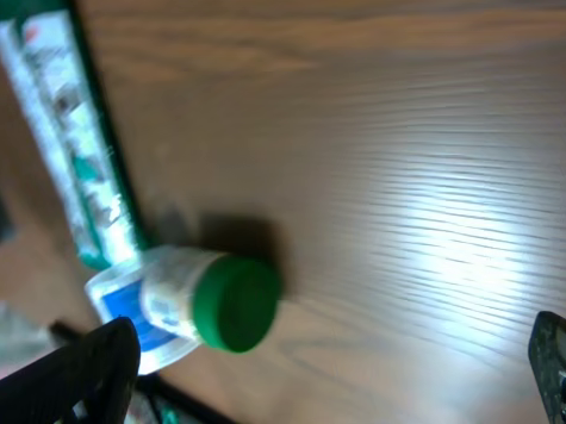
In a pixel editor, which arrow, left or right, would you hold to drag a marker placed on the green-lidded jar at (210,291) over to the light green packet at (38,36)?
Left.
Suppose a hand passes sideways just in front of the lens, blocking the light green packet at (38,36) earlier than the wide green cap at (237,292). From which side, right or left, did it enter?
Left.
